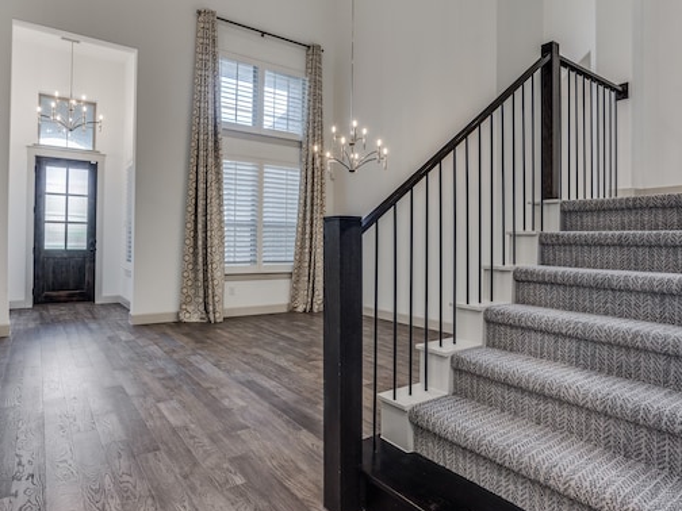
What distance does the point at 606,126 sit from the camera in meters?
4.12

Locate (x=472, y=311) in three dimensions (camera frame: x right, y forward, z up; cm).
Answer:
(65, 217, -28)

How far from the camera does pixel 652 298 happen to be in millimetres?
1830

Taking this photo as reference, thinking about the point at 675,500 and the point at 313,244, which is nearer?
the point at 675,500

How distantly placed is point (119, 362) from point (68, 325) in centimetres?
211

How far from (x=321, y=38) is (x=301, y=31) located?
37 centimetres

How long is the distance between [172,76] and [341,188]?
279 cm

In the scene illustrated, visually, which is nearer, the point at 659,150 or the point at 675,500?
the point at 675,500

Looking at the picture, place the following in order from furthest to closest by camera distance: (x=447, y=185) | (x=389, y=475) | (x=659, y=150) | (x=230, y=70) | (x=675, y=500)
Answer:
(x=230, y=70) > (x=447, y=185) > (x=659, y=150) > (x=389, y=475) > (x=675, y=500)

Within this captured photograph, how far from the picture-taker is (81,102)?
6665mm

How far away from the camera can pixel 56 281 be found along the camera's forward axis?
6.73 meters

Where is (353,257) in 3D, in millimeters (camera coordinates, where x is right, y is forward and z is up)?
(46, 1649, -8)

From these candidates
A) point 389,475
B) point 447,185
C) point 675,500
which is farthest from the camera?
point 447,185

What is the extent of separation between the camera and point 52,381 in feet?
9.77

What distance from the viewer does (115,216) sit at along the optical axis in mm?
7127

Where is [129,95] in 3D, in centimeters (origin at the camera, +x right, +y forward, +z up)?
(-342, 668, 259)

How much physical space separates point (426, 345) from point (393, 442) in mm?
458

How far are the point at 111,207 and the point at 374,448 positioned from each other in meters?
6.86

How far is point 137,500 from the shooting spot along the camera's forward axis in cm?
165

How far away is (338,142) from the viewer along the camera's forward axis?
253 inches

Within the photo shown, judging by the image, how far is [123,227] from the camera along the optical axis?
7.00 meters

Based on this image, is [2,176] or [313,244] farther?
[313,244]

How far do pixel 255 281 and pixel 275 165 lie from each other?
5.66 ft
